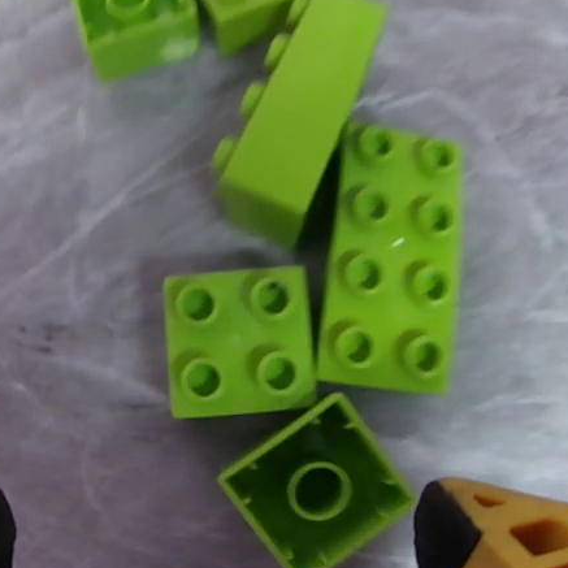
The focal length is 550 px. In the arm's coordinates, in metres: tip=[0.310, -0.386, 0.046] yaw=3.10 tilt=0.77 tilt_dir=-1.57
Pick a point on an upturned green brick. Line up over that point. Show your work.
Upturned green brick: at (313, 488)
Going straight down, the gripper lands at: (231, 499)
Error right in the image ≈ 0.019 m
Error up in the image ≈ 0.001 m
Image right, in the arm's axes = (cos(yaw), sin(yaw)) = (cos(3.10), sin(3.10)) = (-0.999, 0.042)
Image up, in the arm's axes = (-sin(yaw), cos(yaw)) = (-0.042, -0.999)
Move = error right × image right + error up × image up = 0.019 × (-0.999, 0.042) + 0.001 × (-0.042, -0.999) = (-0.019, 0.000) m
Goal = tip + move = (0.310, -0.386) + (-0.019, 0.000) = (0.291, -0.386) m
Length of the move = √((-0.019)² + 0.000²) = 0.019 m
Already lined up (within 0.02 m)? 0.019 < 0.02, so yes
